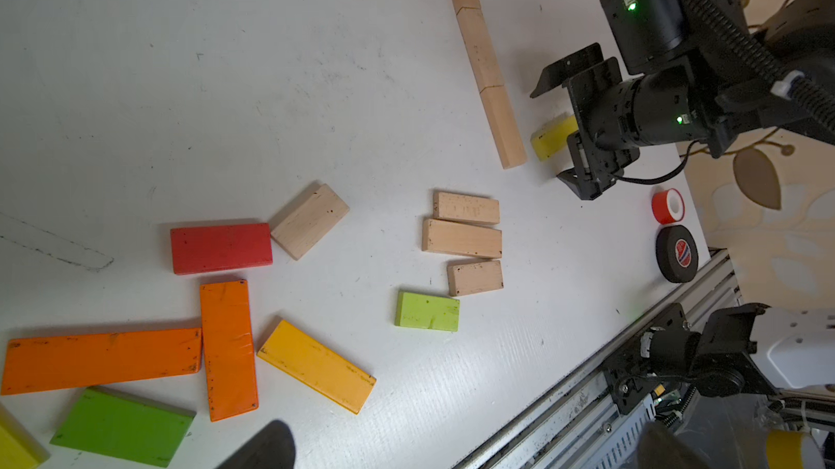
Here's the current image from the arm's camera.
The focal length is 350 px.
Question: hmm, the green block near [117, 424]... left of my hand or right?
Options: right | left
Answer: left

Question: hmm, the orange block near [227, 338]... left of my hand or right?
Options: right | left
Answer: left

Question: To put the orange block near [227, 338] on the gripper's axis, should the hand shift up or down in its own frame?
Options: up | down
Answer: down

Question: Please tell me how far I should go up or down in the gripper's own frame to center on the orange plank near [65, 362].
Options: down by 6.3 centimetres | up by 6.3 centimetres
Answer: down by 6.3 centimetres

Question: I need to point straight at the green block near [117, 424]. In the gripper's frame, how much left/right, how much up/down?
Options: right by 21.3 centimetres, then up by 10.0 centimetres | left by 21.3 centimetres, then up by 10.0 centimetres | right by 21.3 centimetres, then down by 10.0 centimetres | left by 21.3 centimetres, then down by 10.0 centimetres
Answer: left by 21.3 centimetres, then down by 10.0 centimetres

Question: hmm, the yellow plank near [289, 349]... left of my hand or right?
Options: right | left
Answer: left

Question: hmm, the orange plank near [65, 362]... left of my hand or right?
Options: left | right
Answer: left

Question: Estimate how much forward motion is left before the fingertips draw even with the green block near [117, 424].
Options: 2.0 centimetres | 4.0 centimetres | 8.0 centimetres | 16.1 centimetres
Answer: 8.0 centimetres

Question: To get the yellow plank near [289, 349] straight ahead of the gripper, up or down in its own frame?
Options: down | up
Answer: down

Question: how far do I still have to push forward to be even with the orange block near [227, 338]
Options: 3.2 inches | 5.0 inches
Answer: 5.0 inches

